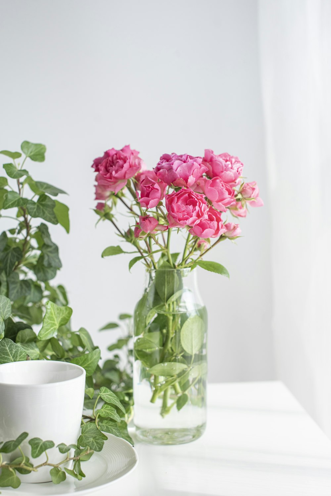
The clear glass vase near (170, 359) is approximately 70 millimeters in width.
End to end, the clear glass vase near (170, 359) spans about 171 millimeters.
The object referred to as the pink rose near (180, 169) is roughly 46 millimeters long.
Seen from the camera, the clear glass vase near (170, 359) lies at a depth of 683 millimeters.
